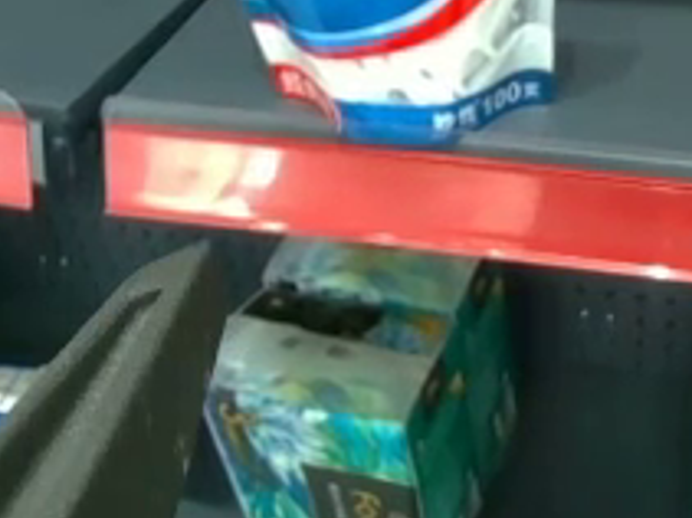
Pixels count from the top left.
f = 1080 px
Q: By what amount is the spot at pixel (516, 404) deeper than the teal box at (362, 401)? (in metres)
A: 0.217 m.
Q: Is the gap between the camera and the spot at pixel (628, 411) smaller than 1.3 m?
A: Yes.
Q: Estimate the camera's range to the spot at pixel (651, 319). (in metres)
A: 0.778 m.
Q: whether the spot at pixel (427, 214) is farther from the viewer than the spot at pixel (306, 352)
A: No.
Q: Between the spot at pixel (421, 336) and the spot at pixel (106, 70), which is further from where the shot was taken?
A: The spot at pixel (421, 336).
